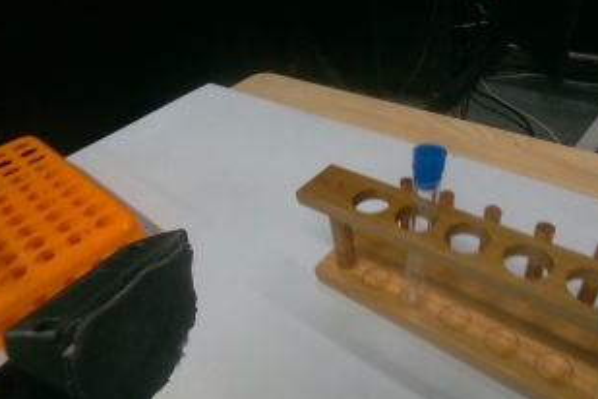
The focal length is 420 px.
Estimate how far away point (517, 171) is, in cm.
41.9
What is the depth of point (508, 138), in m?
0.462
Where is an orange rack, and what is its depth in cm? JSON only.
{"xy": [35, 223], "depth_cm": 32.6}
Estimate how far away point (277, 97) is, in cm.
60.2
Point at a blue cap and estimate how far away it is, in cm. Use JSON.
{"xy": [430, 152], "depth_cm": 20.3}
